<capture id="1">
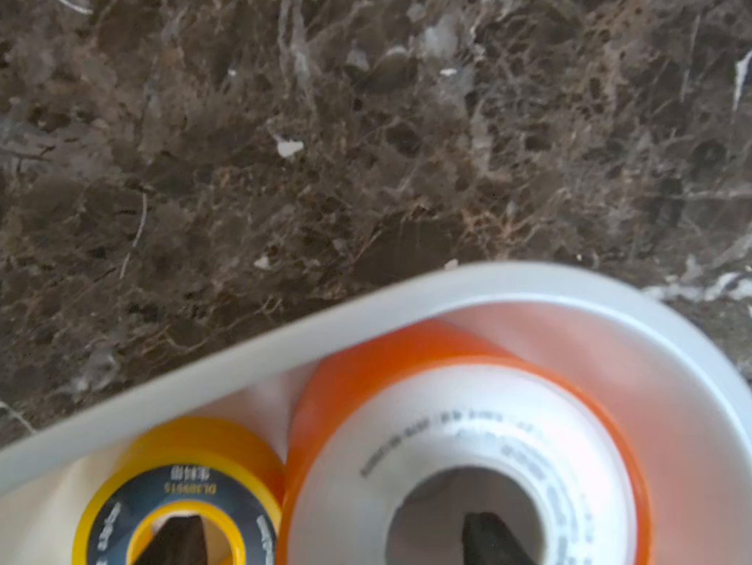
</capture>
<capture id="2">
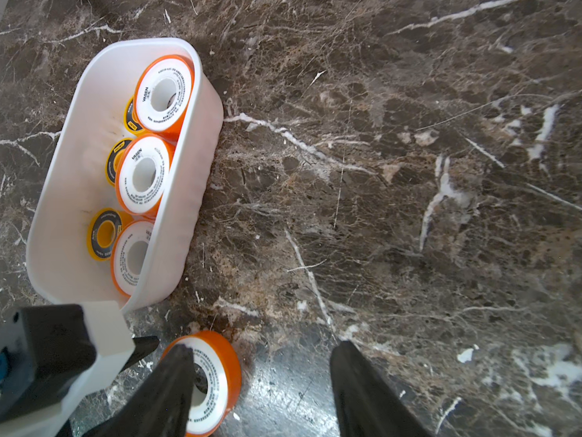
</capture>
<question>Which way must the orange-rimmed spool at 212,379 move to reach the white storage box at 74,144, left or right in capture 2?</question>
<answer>Left.</answer>
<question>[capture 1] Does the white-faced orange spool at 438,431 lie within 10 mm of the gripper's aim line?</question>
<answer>Nope.</answer>
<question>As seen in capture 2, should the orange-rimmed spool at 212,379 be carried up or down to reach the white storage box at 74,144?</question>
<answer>Up.</answer>
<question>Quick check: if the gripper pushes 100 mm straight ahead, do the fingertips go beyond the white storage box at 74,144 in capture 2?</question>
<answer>Nope.</answer>
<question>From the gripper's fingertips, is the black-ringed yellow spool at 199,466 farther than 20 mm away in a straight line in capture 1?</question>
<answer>Yep.</answer>
